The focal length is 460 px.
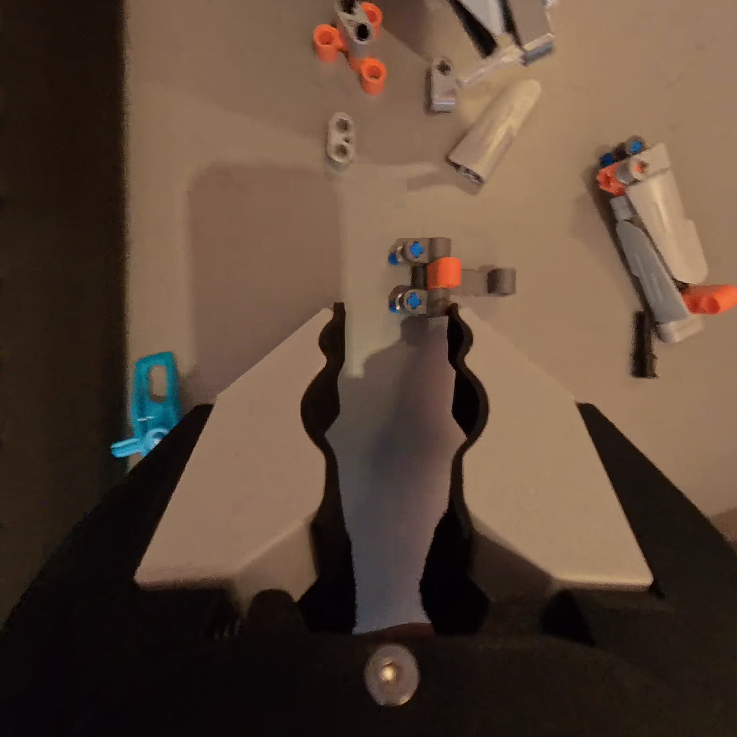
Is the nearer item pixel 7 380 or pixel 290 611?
pixel 290 611

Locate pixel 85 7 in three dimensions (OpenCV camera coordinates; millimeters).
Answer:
(-80, -103, 135)

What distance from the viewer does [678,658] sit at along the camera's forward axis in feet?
0.18

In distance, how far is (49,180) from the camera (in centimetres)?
13.2

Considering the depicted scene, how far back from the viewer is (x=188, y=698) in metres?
0.05

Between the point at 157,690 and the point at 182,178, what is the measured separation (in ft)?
0.47

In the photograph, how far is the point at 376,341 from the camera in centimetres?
15.9

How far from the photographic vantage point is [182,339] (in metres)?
0.15

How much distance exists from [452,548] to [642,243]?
12.2 cm

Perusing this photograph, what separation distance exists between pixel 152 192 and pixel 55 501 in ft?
0.32

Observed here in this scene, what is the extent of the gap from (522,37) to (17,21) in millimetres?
135

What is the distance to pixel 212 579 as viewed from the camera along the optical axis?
6.5 cm

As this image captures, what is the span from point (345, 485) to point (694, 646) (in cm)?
11.6

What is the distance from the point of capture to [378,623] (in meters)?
0.16

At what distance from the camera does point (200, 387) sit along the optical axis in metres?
0.16

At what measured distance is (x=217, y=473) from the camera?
80mm

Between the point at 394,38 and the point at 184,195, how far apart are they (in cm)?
8.9

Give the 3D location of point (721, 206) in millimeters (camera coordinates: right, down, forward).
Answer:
(134, -62, 165)

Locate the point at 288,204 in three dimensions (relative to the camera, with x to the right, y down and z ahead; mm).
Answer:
(-26, -55, 155)
